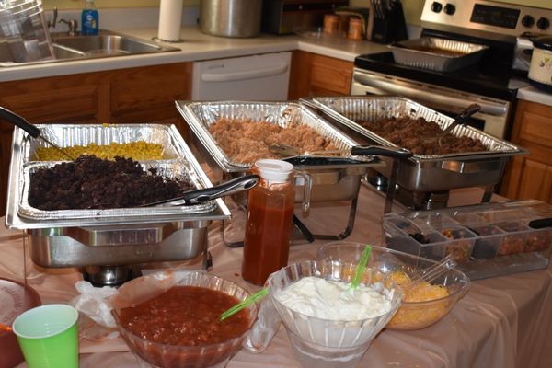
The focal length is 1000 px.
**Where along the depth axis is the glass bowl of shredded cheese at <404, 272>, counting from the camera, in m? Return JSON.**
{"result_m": 1.655}

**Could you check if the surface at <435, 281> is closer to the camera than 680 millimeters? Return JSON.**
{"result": false}

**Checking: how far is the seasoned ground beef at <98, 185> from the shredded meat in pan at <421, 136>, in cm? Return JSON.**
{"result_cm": 80.3}

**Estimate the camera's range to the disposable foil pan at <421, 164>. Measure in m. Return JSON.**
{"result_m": 1.945}

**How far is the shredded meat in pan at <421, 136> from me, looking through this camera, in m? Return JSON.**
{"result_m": 2.150}

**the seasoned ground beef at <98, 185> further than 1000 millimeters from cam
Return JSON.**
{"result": true}

